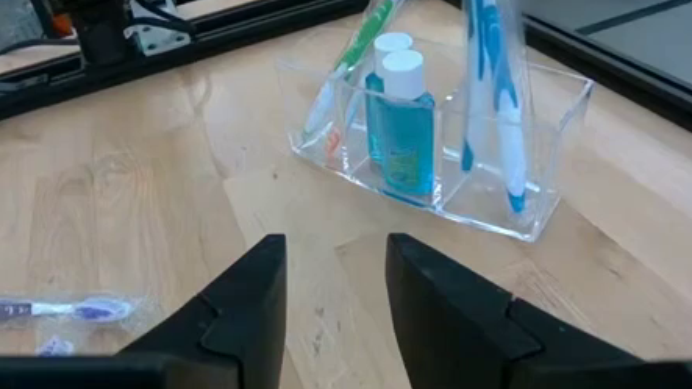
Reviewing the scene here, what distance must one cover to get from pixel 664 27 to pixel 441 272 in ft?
8.515

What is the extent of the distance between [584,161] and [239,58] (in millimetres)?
329

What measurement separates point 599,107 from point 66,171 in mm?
416

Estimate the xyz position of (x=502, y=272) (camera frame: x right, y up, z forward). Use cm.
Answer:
(8.3, -4.2, 28.6)

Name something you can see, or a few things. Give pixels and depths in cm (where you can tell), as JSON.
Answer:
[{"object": "clear compartment holder", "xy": [441, 157]}, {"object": "teal white-capped tube", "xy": [400, 125], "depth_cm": 29.3}]

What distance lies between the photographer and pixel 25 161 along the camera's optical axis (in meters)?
0.402

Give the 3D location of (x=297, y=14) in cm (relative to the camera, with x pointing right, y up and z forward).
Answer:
(-5.3, 19.4, 53.4)

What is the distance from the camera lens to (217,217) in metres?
0.334

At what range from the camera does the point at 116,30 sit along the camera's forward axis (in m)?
0.473

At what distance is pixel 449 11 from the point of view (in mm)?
543

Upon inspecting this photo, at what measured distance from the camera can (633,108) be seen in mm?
385

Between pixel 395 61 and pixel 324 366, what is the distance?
163mm

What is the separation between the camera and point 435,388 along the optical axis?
8.4 centimetres

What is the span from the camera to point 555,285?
0.278 metres

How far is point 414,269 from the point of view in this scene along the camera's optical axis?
0.294 ft

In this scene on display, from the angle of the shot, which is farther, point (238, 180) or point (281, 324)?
point (238, 180)

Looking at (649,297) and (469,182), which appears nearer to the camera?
(649,297)
